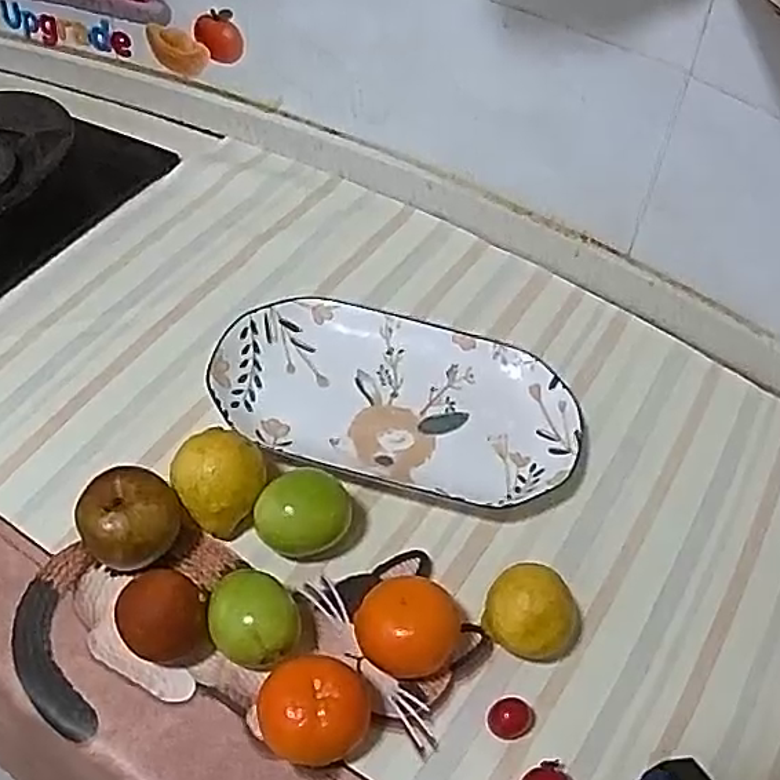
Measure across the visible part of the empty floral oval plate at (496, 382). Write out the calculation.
Actual size ≈ 28.1 cm
Opposite edges: (209, 358), (583, 449)
Size in pixels = sqrt((583 - 209)^2 + (449 - 358)^2) = 385 px
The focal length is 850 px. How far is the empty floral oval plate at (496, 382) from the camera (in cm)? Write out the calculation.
Distance from the camera = focal length * actual size / size in pixels = 850 * 28.1 / 385 = 62.0 cm
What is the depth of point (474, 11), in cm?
57.5
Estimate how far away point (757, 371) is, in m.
0.643
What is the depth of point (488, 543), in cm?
56.4
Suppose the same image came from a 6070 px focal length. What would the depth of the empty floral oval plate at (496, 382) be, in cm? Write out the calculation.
Distance from the camera = focal length * actual size / size in pixels = 6070 * 28.1 / 385 = 443.0 cm
